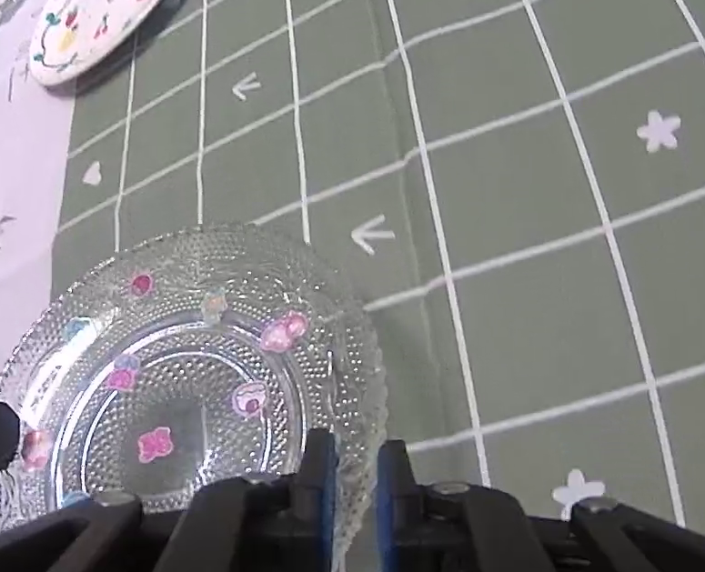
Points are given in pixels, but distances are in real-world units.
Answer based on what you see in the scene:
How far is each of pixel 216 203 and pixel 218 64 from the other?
0.077 metres

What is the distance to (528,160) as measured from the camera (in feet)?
0.674

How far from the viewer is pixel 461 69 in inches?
9.03

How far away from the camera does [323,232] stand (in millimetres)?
237

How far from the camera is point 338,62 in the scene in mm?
261

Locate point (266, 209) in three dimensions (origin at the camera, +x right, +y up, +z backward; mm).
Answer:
(-32, 29, -254)

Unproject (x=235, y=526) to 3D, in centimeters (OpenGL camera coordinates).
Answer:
(-1.5, -3.1, -8.3)

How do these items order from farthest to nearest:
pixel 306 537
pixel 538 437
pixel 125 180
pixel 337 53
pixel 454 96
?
pixel 125 180, pixel 337 53, pixel 454 96, pixel 538 437, pixel 306 537

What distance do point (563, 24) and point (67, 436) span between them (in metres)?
0.212

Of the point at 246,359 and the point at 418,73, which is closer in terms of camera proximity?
the point at 246,359

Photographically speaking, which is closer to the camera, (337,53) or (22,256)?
(337,53)

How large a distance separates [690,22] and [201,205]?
0.198 meters

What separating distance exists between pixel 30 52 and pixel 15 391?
322mm

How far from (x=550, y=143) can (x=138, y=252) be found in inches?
5.23

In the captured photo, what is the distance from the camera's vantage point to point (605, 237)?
185 millimetres

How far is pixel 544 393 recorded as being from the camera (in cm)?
18.1

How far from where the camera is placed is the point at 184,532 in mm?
80

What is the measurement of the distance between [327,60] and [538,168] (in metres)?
0.106

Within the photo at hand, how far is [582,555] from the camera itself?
0.080 meters

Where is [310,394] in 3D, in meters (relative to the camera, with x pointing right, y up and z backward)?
(-0.011, -0.028, -0.174)

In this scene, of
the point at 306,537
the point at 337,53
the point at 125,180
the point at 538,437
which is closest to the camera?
the point at 306,537

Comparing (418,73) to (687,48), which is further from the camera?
(418,73)

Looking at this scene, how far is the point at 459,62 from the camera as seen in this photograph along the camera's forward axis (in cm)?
23.1
